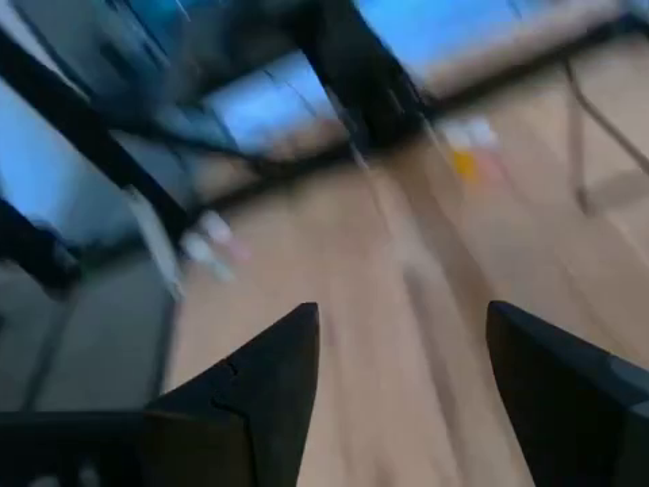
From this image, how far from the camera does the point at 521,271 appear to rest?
424 millimetres

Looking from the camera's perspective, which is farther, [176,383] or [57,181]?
[57,181]

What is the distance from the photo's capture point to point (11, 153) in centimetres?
259.8

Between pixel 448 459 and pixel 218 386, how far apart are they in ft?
1.136

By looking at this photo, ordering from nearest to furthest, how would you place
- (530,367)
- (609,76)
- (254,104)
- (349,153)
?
(530,367)
(609,76)
(349,153)
(254,104)

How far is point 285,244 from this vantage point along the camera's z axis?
608 mm

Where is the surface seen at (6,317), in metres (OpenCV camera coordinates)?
(-1.743, 0.407, 2.584)

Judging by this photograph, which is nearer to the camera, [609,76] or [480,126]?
[609,76]

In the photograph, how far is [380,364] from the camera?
43.3 cm

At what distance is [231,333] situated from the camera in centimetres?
55.1

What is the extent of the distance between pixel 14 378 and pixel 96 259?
186.2cm

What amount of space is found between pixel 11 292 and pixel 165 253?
2.626 m

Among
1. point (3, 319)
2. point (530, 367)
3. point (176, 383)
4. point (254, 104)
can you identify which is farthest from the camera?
point (3, 319)

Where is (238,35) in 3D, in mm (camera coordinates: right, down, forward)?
(-184, -452, 974)

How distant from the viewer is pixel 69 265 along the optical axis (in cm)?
78.7

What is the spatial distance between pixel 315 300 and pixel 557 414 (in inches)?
17.96

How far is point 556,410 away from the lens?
0.234ft

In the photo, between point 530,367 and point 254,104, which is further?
point 254,104

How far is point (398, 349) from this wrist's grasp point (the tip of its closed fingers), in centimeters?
34.2

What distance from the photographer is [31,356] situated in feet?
7.328

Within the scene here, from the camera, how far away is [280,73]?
943 mm

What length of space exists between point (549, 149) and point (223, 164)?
52.5cm

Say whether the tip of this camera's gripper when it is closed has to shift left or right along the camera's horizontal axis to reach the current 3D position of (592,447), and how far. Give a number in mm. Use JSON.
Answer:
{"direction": "right", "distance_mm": 18}

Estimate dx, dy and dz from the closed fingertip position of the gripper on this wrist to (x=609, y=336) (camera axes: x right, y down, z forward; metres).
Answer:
(0.220, 0.060, 0.242)

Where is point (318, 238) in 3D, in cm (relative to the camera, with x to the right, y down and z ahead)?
(-0.6, -0.6, 58.5)

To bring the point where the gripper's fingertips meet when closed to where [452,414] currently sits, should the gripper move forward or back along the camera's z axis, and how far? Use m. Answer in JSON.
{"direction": "forward", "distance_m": 0.264}

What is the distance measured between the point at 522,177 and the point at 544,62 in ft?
0.701
